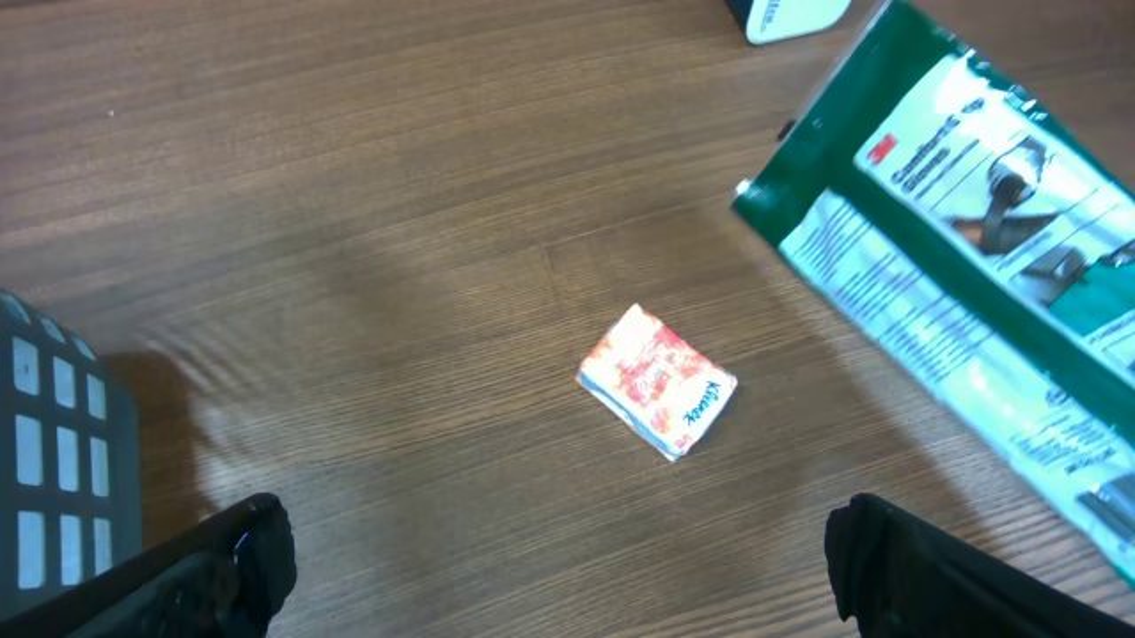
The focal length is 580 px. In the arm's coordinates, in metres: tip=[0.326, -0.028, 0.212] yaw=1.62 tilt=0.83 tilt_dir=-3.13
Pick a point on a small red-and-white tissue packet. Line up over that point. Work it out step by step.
Small red-and-white tissue packet: pixel (648, 374)
Spot straight below the gripper: (546, 537)
Error right in the picture ≈ 0.053 m
Error up in the picture ≈ 0.083 m
Picture right, in the arm's axes = (cos(yaw), sin(yaw)) = (cos(1.62), sin(1.62)) = (-0.049, 0.999)
Picture up, in the arm's axes = (-sin(yaw), cos(yaw)) = (-0.999, -0.049)
Move = error right × picture right + error up × picture up = 0.053 × (-0.049, 0.999) + 0.083 × (-0.999, -0.049) = (-0.086, 0.049) m
Goal = tip + move = (0.326, -0.028) + (-0.086, 0.049) = (0.240, 0.021) m
Length of the move = √((-0.086)² + 0.049²) = 0.099 m
Lined up to begin with (within 0.02 m)? 0.099 ≥ 0.02, so no
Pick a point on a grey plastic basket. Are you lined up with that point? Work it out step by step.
Grey plastic basket: pixel (68, 449)
Spot straight below the gripper: (546, 537)
Error right in the picture ≈ -0.209 m
Error up in the picture ≈ 0.031 m
Picture right, in the arm's axes = (cos(yaw), sin(yaw)) = (cos(1.62), sin(1.62)) = (-0.049, 0.999)
Picture up, in the arm's axes = (-sin(yaw), cos(yaw)) = (-0.999, -0.049)
Move = error right × picture right + error up × picture up = -0.209 × (-0.049, 0.999) + 0.031 × (-0.999, -0.049) = (-0.021, -0.210) m
Goal = tip + move = (0.326, -0.028) + (-0.021, -0.210) = (0.305, -0.238) m
Length of the move = √((-0.021)² + (-0.210)²) = 0.211 m
Lined up (within 0.02 m)? 0.211 ≥ 0.02, so no
